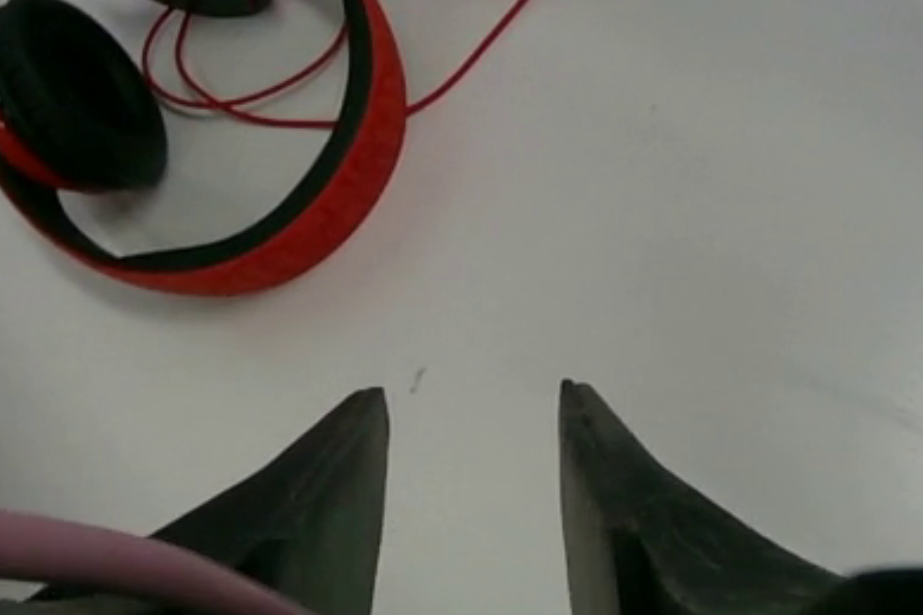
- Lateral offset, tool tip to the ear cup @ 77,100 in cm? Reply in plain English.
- 16.4cm to the left or so.
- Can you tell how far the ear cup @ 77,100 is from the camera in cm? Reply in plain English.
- Roughly 37.1cm from the viewpoint.
